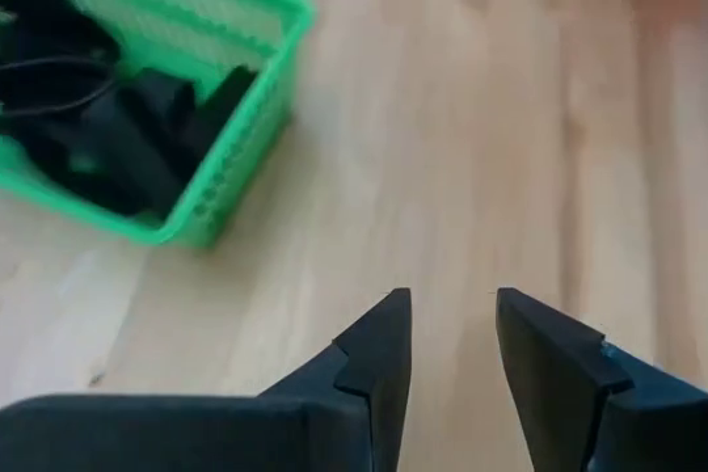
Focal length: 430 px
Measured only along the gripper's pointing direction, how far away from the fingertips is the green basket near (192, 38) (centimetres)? 12.0 cm
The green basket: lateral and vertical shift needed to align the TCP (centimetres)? 11.5 cm left / 7.7 cm up
